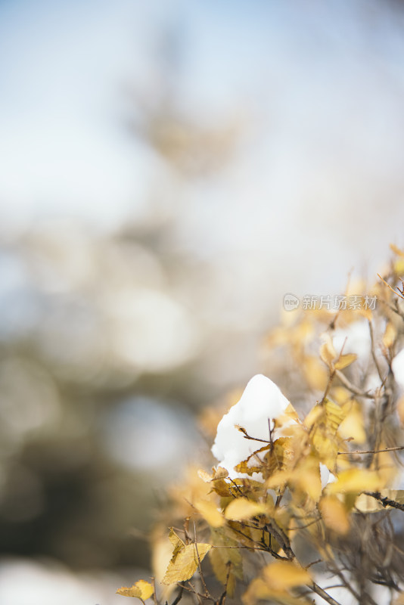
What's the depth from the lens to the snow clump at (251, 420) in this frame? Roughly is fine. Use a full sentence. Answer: Measured from the camera, the snow clump at (251, 420) is 8 inches away.
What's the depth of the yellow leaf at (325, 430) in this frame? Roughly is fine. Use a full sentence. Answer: Measured from the camera, the yellow leaf at (325, 430) is 8 inches away.
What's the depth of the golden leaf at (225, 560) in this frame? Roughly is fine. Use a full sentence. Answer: Measured from the camera, the golden leaf at (225, 560) is 9 inches away.
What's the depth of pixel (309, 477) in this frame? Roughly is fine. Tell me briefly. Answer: Measured from the camera, pixel (309, 477) is 7 inches away.
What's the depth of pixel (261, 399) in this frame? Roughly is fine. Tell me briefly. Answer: Measured from the camera, pixel (261, 399) is 8 inches away.
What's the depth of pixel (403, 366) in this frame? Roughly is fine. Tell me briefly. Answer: Measured from the camera, pixel (403, 366) is 11 inches away.
